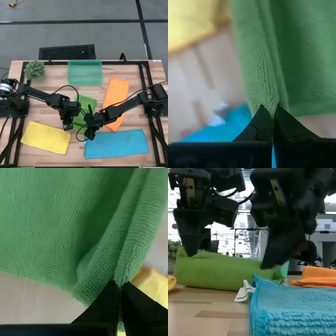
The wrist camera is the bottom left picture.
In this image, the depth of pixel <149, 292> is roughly 17.6 cm.
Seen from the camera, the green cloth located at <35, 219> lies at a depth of 12.4 cm.
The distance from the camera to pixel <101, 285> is 10.1 cm.
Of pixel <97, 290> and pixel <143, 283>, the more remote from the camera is pixel <143, 283>.
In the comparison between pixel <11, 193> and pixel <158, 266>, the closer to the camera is pixel <11, 193>.
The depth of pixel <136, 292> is 8.3 cm.
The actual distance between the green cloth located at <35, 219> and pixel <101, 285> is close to 6.4 cm.
